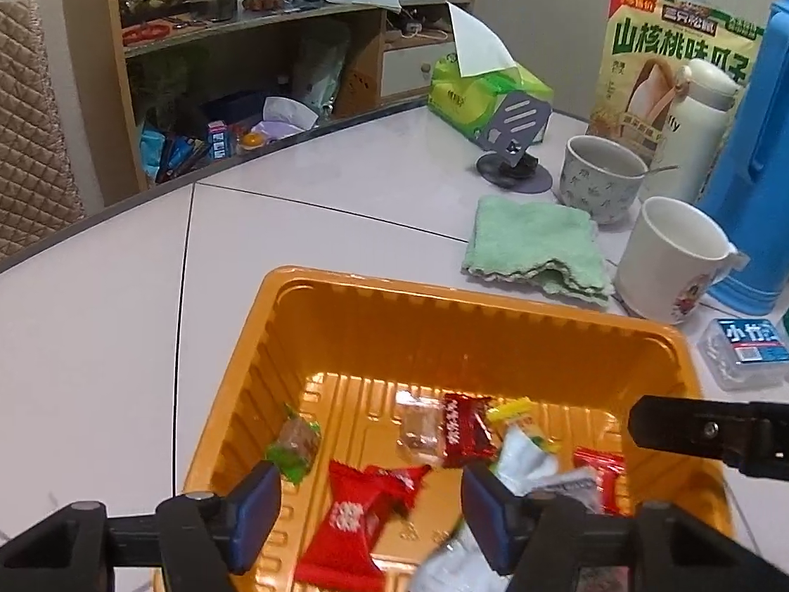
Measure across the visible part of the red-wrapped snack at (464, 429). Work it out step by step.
Physical span: about 2.8 cm
Opposite edges: (443, 430), (489, 428)
Apparent span = sqrt((489 - 443)^2 + (430 - 428)^2) = 46 px
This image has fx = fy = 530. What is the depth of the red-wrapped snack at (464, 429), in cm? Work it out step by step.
Distance = focal length * physical span / apparent span = 530 * 2.8 / 46 = 32.3 cm
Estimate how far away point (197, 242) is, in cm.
43.5
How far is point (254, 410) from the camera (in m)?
0.27
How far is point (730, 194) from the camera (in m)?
0.39
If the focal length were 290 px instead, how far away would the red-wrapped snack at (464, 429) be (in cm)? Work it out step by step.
Distance = focal length * physical span / apparent span = 290 * 2.8 / 46 = 17.7 cm
